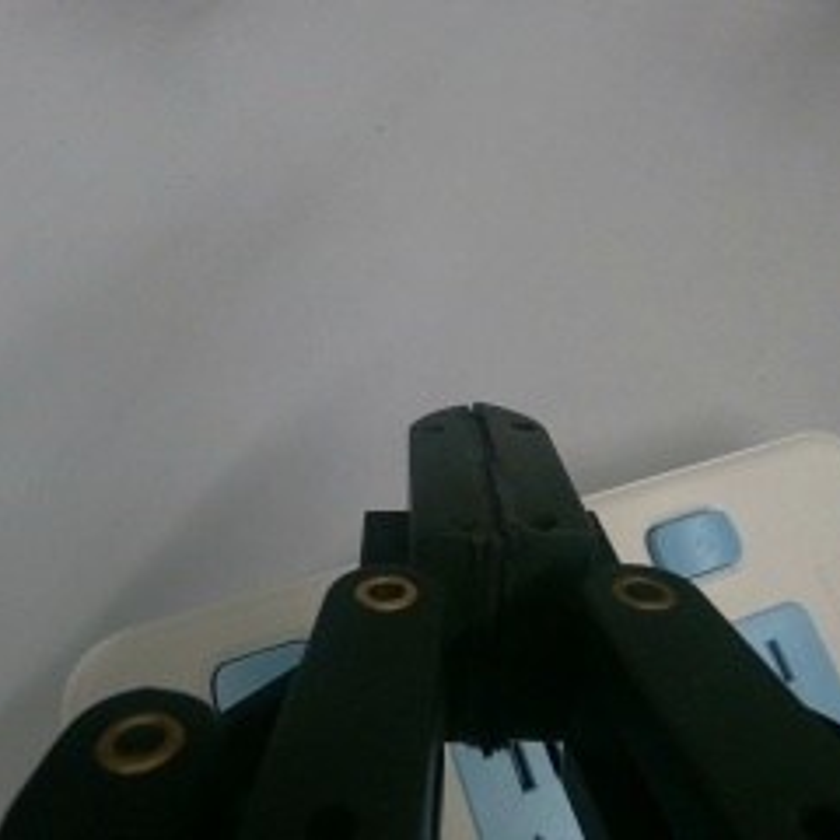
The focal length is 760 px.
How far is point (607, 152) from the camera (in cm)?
22.9
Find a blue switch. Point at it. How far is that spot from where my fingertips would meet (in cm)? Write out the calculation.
Where the fingertips would meet: at (467, 470), depth ≈ 11.4 cm
Blue switch: at (694, 544), depth ≈ 15.0 cm
Ahead = object depth − fingertip depth = 15.0 − 11.4 = 3.6 cm
Right of the fingertips ≈ 4.8 cm
Down from the fingertips ≈ 1.7 cm
Distance = √(ahead² + right² + down²) = √(3.6² + 4.8² + 1.7²) = 6.2 cm
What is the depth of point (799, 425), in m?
0.203
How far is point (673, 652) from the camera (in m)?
0.060
